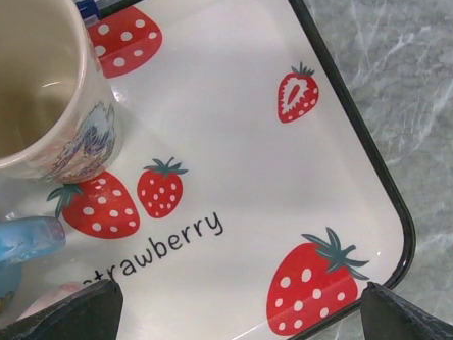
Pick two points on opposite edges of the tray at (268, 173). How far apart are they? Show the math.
True size ≈ 26.2 cm
Opposite edges: (24, 275), (348, 94)
Apparent size = √((348 − 24)² + (275 − 94)²) = 371 px
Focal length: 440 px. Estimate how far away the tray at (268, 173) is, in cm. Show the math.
Depth = focal length × true size ÷ apparent size = 440 × 26.2 ÷ 371 = 31.1 cm
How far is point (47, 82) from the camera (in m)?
0.292
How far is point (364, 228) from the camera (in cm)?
33.2
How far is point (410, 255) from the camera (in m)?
0.323
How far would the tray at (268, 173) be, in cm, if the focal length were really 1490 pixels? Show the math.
Depth = focal length × true size ÷ apparent size = 1490 × 26.2 ÷ 371 = 105.2 cm
